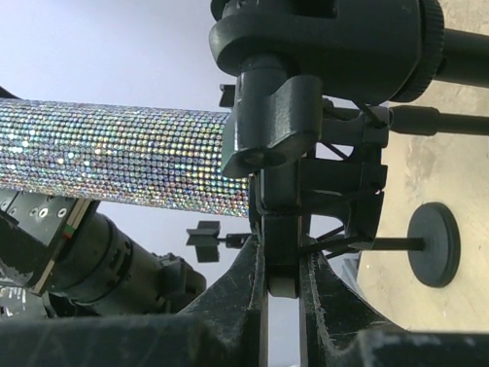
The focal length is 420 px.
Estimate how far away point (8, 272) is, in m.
0.20
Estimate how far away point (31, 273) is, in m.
0.20
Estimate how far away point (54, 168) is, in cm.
16.2
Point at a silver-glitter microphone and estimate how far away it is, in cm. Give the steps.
Location: (76, 150)
Edge pixels: (53, 195), (62, 102)
Apparent span = sqrt((62 - 53)**2 + (195 - 102)**2) = 93 px
Physical span ~ 3.8 cm
Distance = focal length * physical span / apparent span = 420 * 3.8 / 93 = 17.2 cm
